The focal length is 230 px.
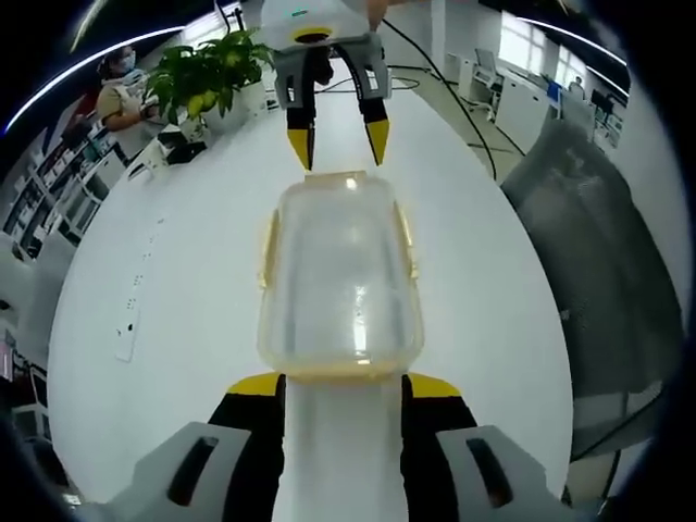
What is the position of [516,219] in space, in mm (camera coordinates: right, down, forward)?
(254, -75, 264)

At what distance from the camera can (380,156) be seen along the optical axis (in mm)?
199

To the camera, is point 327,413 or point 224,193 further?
point 224,193

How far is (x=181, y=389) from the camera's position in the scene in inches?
7.22

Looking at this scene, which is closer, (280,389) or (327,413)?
(280,389)

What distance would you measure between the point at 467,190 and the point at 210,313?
38.4cm

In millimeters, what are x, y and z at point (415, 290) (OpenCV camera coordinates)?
(71, 21, 219)

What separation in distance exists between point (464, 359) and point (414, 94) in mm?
737

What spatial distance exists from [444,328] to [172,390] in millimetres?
307

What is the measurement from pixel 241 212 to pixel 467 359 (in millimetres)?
336

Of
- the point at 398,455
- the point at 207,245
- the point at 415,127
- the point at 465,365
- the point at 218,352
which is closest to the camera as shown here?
the point at 398,455

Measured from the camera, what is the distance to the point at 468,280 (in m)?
0.23

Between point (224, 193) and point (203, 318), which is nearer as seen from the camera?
point (203, 318)

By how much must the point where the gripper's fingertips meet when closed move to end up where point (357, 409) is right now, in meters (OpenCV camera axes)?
(0.014, 0.071, 0.049)

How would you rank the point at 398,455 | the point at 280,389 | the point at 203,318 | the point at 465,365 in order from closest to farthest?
the point at 280,389
the point at 398,455
the point at 465,365
the point at 203,318

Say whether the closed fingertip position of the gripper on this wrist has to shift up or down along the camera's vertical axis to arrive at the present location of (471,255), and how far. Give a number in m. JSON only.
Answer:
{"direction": "up", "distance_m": 0.068}

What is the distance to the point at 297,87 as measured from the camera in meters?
0.15

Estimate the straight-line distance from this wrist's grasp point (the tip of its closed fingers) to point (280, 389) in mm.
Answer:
43

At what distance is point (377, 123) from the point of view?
0.571 ft

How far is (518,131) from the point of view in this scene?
5.480ft

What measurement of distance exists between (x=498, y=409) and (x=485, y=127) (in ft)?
10.09

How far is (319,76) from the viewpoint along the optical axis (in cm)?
16.7

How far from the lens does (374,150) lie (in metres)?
0.20

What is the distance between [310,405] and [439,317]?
14.7 cm

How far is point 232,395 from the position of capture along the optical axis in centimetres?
7.9

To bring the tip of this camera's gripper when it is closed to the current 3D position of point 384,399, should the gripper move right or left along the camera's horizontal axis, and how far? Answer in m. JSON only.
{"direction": "right", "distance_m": 0.038}

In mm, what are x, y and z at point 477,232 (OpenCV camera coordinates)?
(171, -48, 256)
